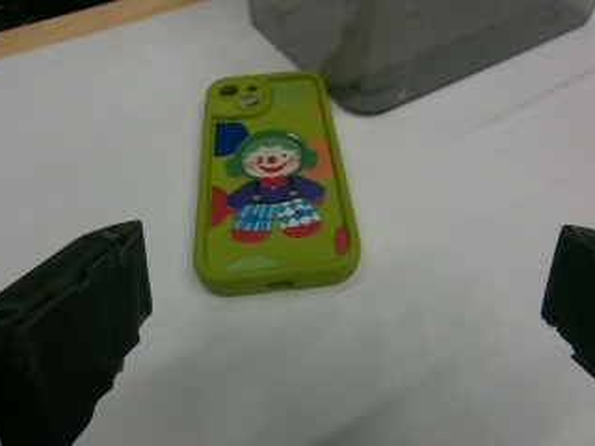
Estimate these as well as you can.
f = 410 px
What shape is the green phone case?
Rectangular with rounded corners
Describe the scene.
A green phone case with a cartoon clown on it lies on a white surface. Part of a grey see-through container is behind it at the top, and dark gripper fingers show at the left and right edges.
Estimate the distance between the camera and point (430, 253).
0.190 m from the camera.
What distance separates the cartoon clown at (276, 184) from the camera?
That's 0.208 m.
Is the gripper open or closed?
It is open
